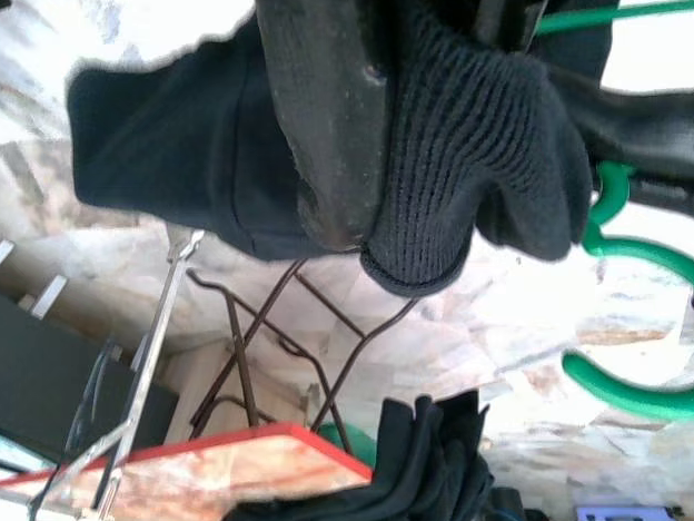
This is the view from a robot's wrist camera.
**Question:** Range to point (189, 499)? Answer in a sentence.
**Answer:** Measured from the camera, point (189, 499) is 810 mm away.

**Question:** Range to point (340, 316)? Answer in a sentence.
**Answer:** Measured from the camera, point (340, 316) is 1273 mm away.

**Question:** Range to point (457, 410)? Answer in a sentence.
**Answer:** Measured from the camera, point (457, 410) is 919 mm away.

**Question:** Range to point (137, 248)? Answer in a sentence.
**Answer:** Measured from the camera, point (137, 248) is 1322 mm away.

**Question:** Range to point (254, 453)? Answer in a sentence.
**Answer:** Measured from the camera, point (254, 453) is 646 mm away.

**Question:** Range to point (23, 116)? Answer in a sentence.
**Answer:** Measured from the camera, point (23, 116) is 1026 mm away.

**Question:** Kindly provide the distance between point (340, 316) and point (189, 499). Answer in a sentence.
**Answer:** Between point (340, 316) and point (189, 499), the distance is 606 mm.

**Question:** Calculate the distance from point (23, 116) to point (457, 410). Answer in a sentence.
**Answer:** Taking depth into account, point (23, 116) and point (457, 410) are 1176 mm apart.

